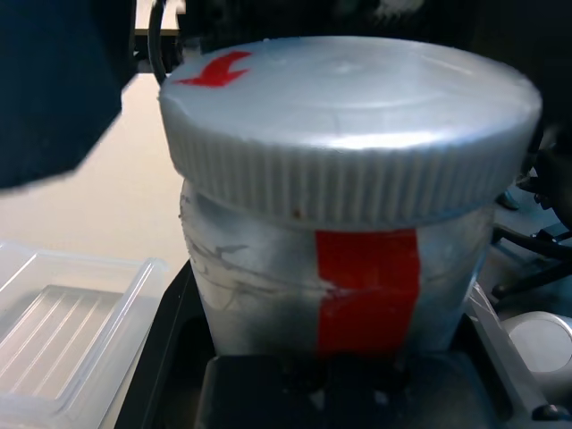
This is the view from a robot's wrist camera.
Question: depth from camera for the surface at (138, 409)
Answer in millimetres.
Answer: approximately 68 millimeters

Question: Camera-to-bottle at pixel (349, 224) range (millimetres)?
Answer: approximately 54 millimeters

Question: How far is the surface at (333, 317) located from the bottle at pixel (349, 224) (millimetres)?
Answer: approximately 18 millimeters

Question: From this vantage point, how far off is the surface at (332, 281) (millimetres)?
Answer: approximately 58 millimeters

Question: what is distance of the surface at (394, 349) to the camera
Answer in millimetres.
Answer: approximately 66 millimeters

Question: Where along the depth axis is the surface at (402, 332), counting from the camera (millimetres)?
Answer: approximately 65 millimeters

